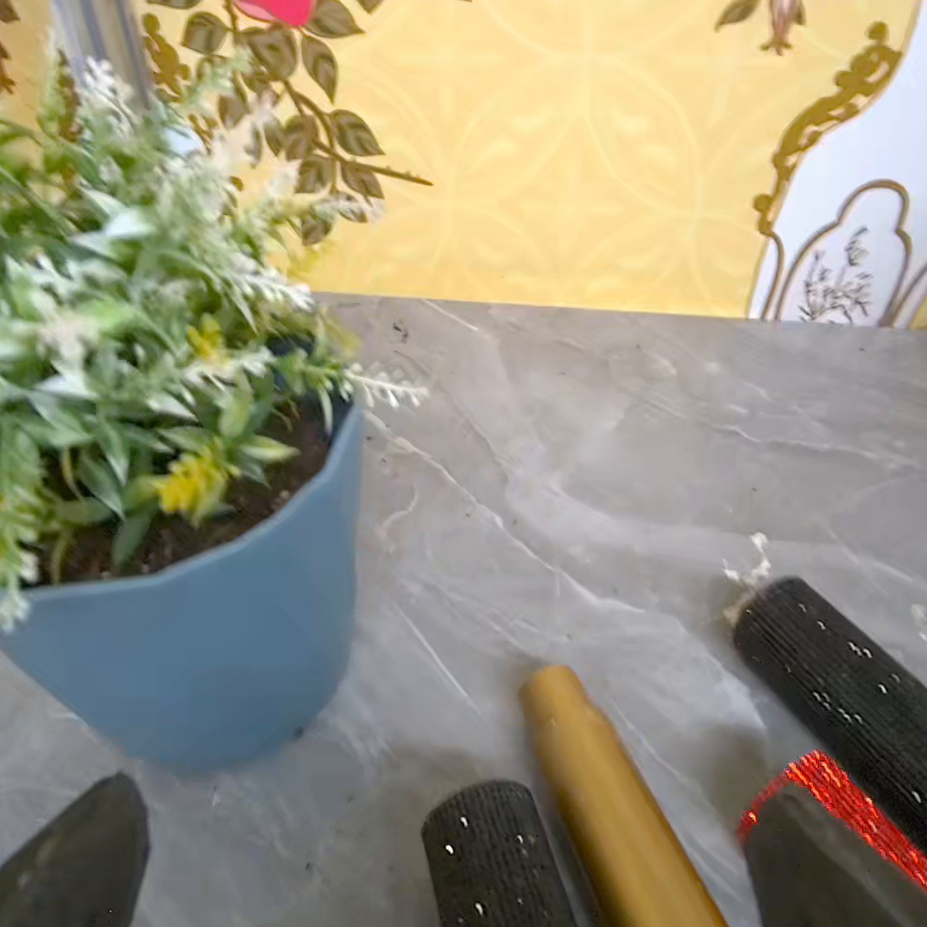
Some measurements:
Prompt: What's the vertical misalignment between the gripper heading and the potted plant at (91, 396), seen in the wrist cam, in millimeters? A rough figure will do.
Response: up 35

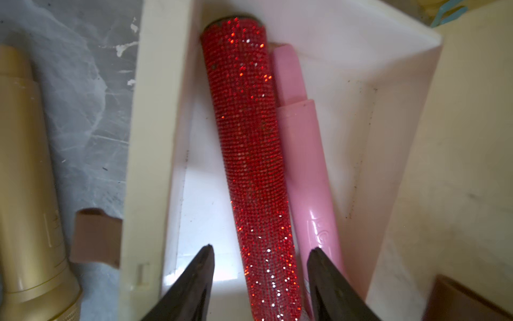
Prompt: What's the vertical misalignment between the gripper heading and the gold microphone, seen in the wrist cam, in millimeters? A rough figure will do.
Response: down 83

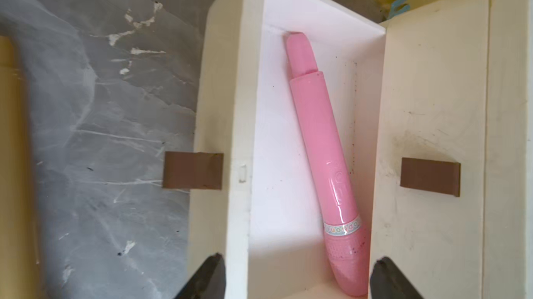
Prompt: What's the vertical misalignment between the gripper heading and the drawer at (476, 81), seen in the wrist cam, in millimeters? A rough figure will do.
Response: up 35

